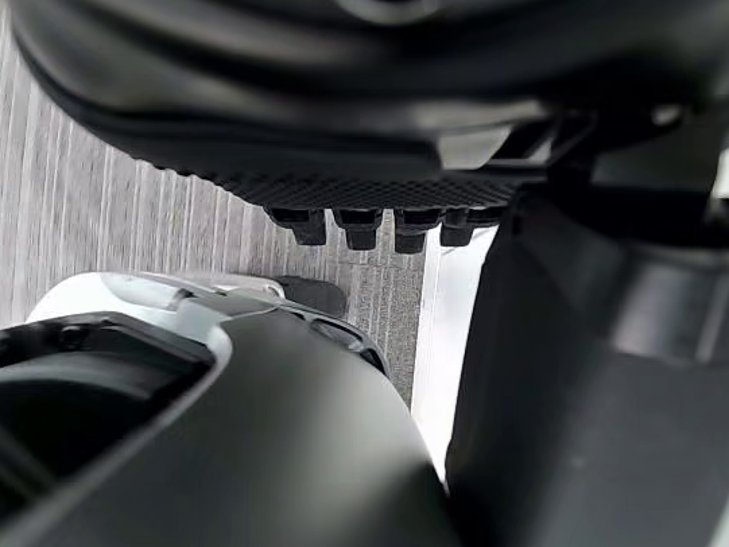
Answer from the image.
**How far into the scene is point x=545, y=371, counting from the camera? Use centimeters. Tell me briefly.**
Looking through the camera, point x=545, y=371 is about 4.2cm away.

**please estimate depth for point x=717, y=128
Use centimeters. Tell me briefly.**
Measured from the camera, point x=717, y=128 is 4.0cm away.

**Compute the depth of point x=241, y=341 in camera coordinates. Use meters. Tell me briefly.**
From where the picture was taken, point x=241, y=341 is about 0.093m away.

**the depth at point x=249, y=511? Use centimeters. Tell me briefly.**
The range from the camera to point x=249, y=511 is 4.9cm.

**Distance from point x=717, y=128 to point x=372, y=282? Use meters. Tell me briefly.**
A straight line from point x=372, y=282 to point x=717, y=128 would be 0.558m long.

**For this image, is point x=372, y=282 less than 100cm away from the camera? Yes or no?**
Yes.

